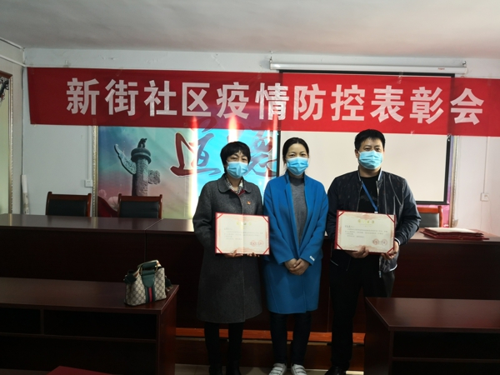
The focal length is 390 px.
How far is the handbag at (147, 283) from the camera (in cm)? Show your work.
Opposite edges: (124, 281), (170, 281)
Real size ≈ 23.5 cm
Size in pixels = 170 − 124 = 46 px
Depth = focal length × real size / size in pixels = 390 × 23.5 / 46 = 199.2 cm
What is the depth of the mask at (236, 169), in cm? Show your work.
Opposite edges: (226, 169), (248, 169)
Real size ≈ 14.3 cm
Size in pixels = 248 − 226 = 22 px
Depth = focal length × real size / size in pixels = 390 × 14.3 / 22 = 253.5 cm
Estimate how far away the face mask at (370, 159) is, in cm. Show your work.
Opposite edges: (358, 159), (382, 159)
Real size ≈ 16.4 cm
Size in pixels = 382 − 358 = 24 px
Depth = focal length × real size / size in pixels = 390 × 16.4 / 24 = 266.5 cm
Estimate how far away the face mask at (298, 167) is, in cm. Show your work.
Opposite edges: (286, 164), (308, 164)
Real size ≈ 15.0 cm
Size in pixels = 308 − 286 = 22 px
Depth = focal length × real size / size in pixels = 390 × 15.0 / 22 = 265.9 cm
